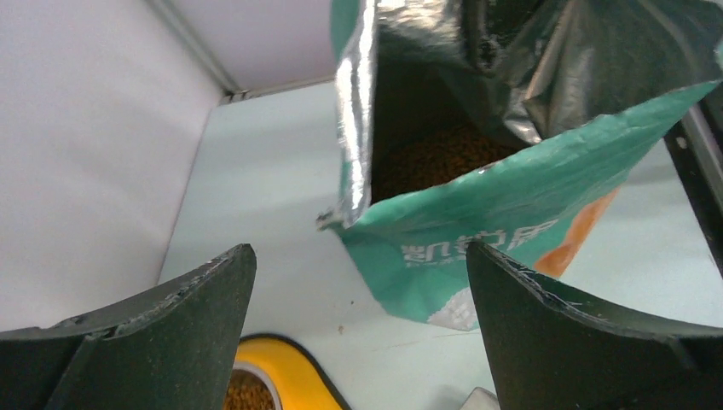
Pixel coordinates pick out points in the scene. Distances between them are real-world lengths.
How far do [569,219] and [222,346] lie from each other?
0.15 m

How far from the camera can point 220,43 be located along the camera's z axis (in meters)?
0.69

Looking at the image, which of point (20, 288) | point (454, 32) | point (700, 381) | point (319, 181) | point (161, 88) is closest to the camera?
point (700, 381)

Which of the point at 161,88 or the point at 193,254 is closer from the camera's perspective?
the point at 193,254

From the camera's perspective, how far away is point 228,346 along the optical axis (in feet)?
0.39

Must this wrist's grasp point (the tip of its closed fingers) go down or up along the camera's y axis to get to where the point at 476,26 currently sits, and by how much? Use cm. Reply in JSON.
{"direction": "up", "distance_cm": 9.4}

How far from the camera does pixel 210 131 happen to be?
0.69 metres

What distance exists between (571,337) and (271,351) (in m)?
0.41

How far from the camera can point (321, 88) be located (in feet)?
2.16

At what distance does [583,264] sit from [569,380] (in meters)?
0.38

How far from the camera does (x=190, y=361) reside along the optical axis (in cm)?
9.4

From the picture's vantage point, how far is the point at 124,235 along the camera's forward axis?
1.711 ft

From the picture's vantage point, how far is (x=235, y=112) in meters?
0.70

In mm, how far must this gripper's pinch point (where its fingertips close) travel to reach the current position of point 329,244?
359

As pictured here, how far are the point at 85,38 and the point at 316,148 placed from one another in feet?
1.14

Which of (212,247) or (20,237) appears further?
(212,247)

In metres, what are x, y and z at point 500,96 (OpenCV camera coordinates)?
(0.064, -0.051, 0.171)

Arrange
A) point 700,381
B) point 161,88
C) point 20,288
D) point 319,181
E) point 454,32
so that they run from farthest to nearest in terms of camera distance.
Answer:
point 161,88 → point 319,181 → point 20,288 → point 454,32 → point 700,381

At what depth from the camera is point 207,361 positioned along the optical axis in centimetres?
10.4

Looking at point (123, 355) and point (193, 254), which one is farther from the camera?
point (193, 254)

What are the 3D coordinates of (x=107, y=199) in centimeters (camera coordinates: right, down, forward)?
(-35.5, -0.8, 50.3)

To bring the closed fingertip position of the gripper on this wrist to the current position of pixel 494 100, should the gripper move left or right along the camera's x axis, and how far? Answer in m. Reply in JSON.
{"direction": "right", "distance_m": 0.063}

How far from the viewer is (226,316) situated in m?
0.12

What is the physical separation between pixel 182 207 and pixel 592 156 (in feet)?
2.08

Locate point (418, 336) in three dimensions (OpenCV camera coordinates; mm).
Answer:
(61, 148, 414)

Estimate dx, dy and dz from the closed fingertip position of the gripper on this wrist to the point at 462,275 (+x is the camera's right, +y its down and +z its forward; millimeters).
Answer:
(50, 15, 30)

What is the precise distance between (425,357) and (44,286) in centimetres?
44.3
